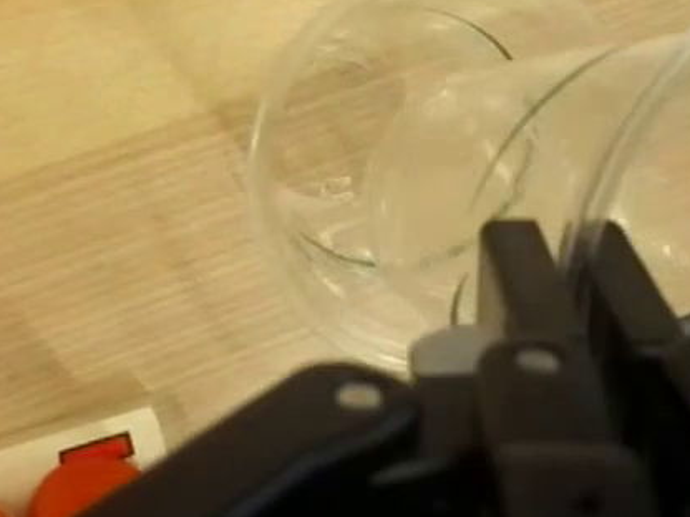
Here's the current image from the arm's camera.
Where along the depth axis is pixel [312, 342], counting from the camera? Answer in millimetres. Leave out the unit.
378
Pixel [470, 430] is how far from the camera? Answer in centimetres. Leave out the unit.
12.2
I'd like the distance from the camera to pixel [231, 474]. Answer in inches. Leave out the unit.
4.2
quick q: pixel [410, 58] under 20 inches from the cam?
Yes.
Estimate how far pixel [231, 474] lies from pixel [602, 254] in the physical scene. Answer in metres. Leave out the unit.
0.068
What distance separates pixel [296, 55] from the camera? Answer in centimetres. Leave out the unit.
36.0
